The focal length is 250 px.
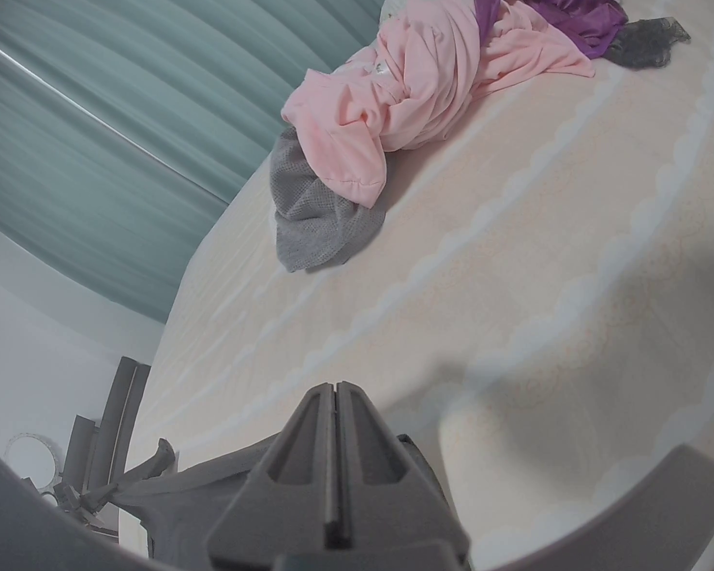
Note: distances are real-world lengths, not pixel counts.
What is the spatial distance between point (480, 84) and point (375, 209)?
16.6 cm

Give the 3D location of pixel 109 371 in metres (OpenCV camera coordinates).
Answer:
(-2.118, 0.820, 1.517)

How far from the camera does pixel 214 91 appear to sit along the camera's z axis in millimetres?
927

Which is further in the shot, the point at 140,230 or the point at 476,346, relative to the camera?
the point at 140,230

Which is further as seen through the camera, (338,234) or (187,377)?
(187,377)

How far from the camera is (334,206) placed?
0.214 metres

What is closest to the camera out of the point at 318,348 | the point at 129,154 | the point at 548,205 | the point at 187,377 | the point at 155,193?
the point at 548,205

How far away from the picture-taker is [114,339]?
1.667 meters

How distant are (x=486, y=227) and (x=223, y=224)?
1.017 meters

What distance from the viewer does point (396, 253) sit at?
0.632 feet

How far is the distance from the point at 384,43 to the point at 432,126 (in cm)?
9.1

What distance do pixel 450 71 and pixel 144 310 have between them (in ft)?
9.527

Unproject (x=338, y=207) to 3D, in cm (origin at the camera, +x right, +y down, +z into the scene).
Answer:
(-1.5, -6.8, 21.0)

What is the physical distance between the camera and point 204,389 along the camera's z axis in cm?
33.6

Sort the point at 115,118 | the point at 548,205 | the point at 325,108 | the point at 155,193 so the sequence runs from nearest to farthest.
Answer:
the point at 548,205 < the point at 325,108 < the point at 115,118 < the point at 155,193

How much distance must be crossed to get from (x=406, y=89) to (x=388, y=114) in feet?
0.088

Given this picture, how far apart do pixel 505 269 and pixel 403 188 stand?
0.415 feet

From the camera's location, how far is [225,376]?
30.4cm

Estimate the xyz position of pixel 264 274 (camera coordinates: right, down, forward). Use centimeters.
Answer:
(-13.6, -1.4, 35.6)

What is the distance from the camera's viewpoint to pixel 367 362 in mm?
168

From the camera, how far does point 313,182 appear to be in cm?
22.0

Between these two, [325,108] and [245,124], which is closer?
[325,108]

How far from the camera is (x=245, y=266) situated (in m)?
0.437
